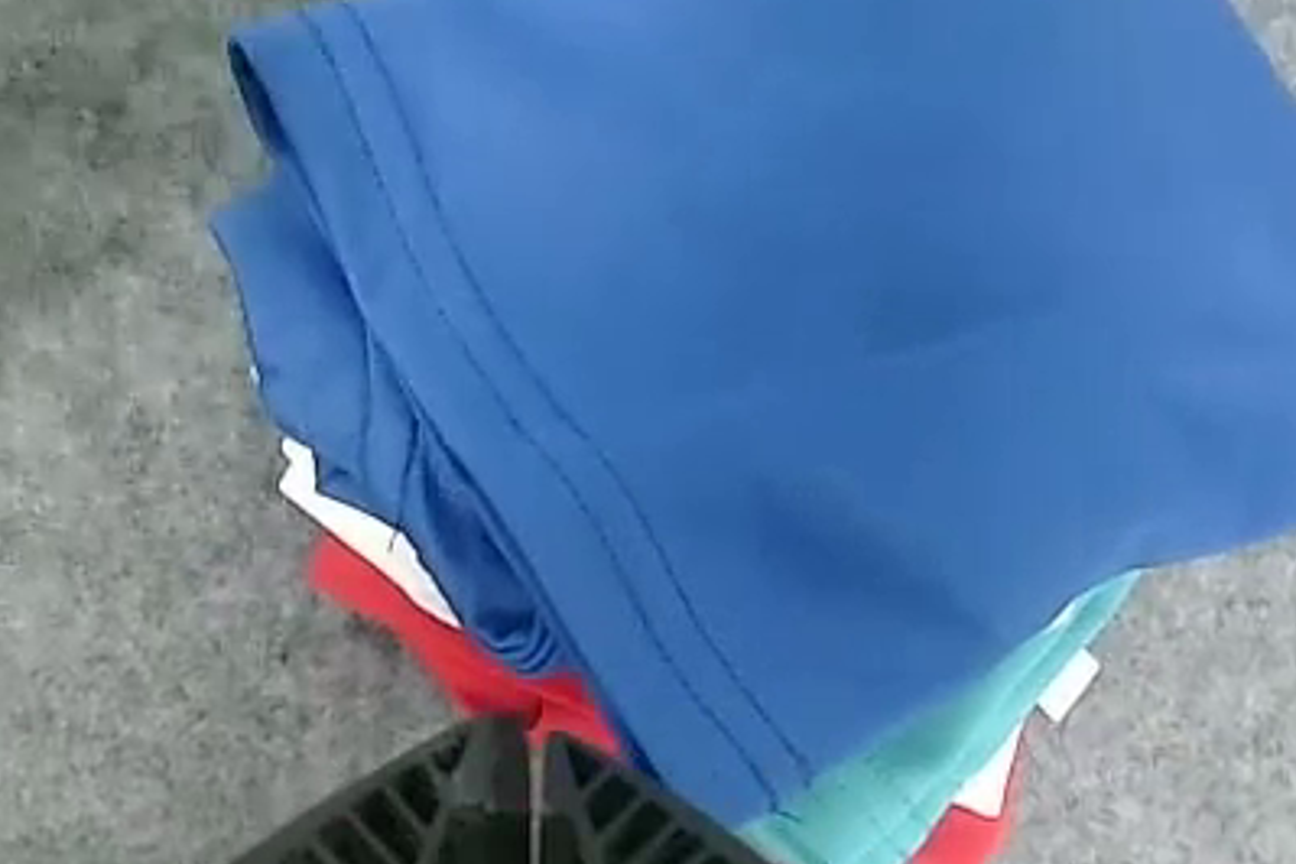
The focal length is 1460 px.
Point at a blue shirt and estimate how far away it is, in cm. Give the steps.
Position in the image: (855, 293)
Edge pixels: (356, 498), (1251, 38)
Apparent size = √((1251 - 356)² + (498 - 38)²) = 1006 px
Actual size ≈ 16.8 cm
Depth = focal length × actual size / apparent size = 1460 × 16.8 / 1006 = 24.4 cm
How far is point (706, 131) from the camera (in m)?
0.23
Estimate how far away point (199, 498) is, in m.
0.28
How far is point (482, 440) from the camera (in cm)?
21.2
